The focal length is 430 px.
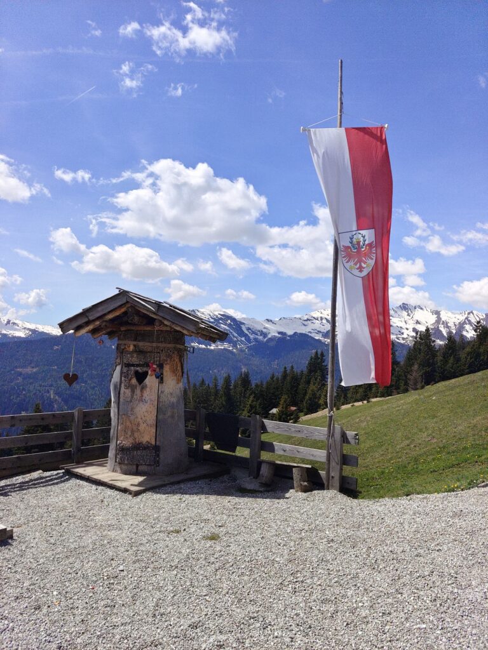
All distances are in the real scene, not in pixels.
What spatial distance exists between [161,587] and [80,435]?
7.94 metres

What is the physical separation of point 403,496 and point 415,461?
1158cm

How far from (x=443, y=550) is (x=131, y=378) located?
27.2 feet

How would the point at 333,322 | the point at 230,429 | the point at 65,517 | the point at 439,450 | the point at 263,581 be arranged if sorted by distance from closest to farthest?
the point at 263,581 → the point at 65,517 → the point at 333,322 → the point at 230,429 → the point at 439,450

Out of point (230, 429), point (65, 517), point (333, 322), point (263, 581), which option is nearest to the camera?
point (263, 581)

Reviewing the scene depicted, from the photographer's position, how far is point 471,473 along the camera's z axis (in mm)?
13531

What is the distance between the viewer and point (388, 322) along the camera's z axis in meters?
9.04

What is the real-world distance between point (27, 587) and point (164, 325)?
707cm

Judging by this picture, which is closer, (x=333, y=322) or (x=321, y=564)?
(x=321, y=564)

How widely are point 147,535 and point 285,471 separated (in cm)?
471

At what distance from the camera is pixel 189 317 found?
11227 mm

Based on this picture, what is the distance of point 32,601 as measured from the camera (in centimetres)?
528

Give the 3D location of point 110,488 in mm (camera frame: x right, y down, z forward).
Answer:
(-3272, 4003, 10453)

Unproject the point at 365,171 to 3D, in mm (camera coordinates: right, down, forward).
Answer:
(2716, -3426, 9539)

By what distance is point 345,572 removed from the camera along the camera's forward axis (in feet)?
19.0

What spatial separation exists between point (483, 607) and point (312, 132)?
9.00 m

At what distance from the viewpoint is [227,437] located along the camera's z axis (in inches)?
480

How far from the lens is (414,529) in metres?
7.28

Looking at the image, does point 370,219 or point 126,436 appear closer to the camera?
point 370,219

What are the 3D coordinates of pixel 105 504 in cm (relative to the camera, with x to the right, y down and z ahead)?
(-301, 389, 926)

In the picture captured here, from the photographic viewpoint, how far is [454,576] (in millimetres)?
5555

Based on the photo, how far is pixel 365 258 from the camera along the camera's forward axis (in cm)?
939

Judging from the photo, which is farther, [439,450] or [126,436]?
[439,450]
